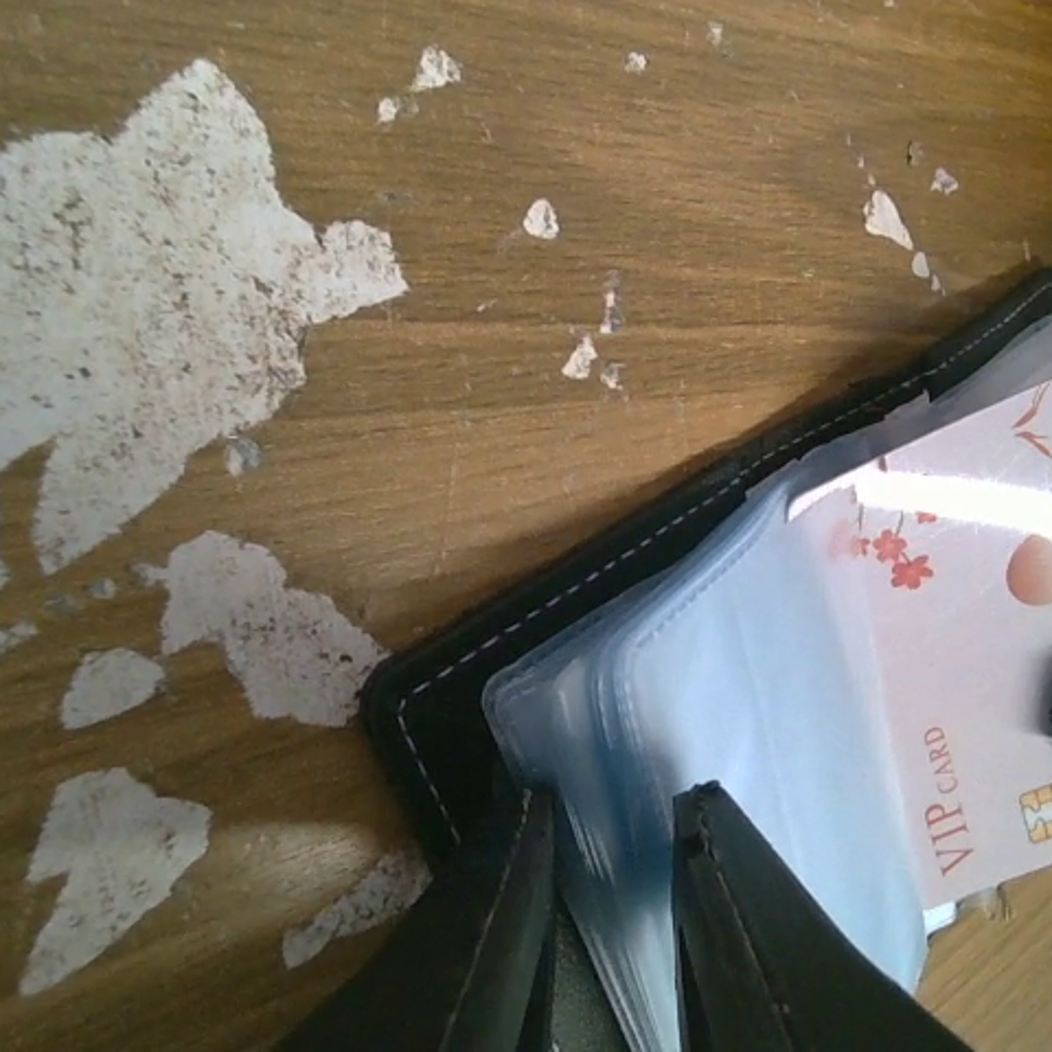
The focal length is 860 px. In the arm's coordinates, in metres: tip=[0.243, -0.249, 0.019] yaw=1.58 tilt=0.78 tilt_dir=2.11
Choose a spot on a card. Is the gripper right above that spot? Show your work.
Card: at (989, 549)
Going straight down, the gripper lands at: (554, 813)
Gap right in the image ≈ 0.064 m
Gap up in the image ≈ 0.028 m
Image right, in the arm's axes = (cos(yaw), sin(yaw)) = (cos(1.58), sin(1.58)) = (-0.009, 1.000)
Image up, in the arm's axes = (-sin(yaw), cos(yaw)) = (-1.000, -0.009)
Move = gap right × image right + gap up × image up = 0.064 × (-0.009, 1.000) + 0.028 × (-1.000, -0.009) = (-0.029, 0.064) m
Target = tip + move = (0.243, -0.249) + (-0.029, 0.064) = (0.214, -0.185) m
Distance to move = √((-0.029)² + 0.064²) = 0.070 m
Lined up (within 0.02 m)? 0.070 ≥ 0.02, so no
